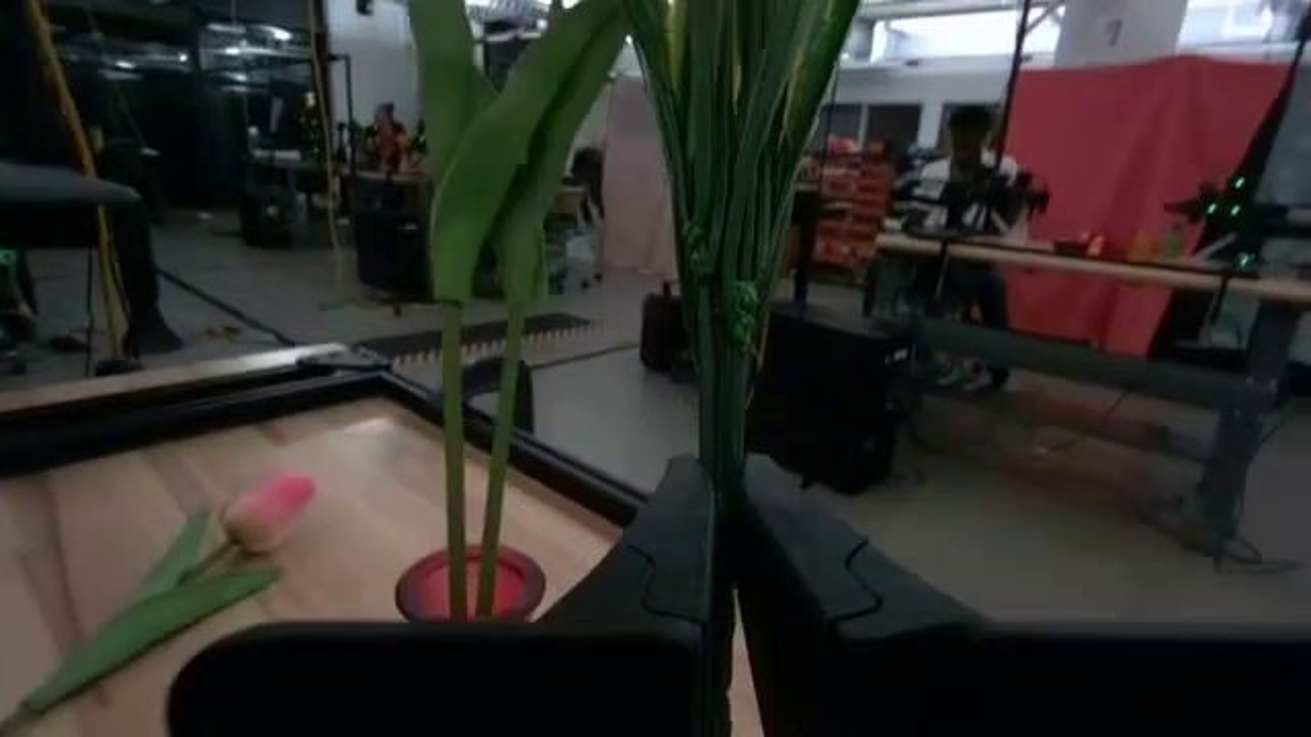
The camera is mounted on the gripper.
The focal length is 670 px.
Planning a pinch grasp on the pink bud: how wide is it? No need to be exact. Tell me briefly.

roughly 3 cm

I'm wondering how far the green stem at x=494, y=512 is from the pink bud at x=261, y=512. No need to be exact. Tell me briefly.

~23 cm

